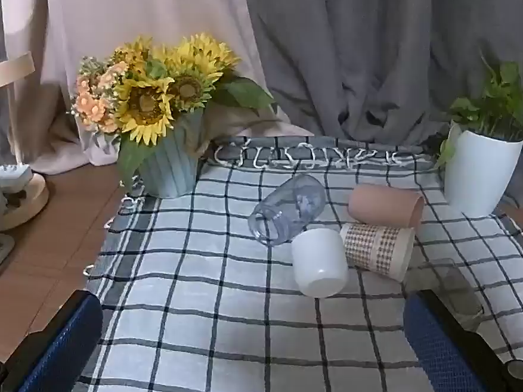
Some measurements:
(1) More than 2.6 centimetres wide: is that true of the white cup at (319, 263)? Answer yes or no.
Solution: yes
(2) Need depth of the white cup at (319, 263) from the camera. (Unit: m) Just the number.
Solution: 0.408
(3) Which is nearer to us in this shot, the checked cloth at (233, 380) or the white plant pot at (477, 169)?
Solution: checked cloth
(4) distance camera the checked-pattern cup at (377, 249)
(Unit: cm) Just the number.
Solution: 43.1
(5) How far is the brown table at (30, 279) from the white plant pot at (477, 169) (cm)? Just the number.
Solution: 71.0
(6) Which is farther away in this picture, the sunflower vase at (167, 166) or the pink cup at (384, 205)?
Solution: sunflower vase
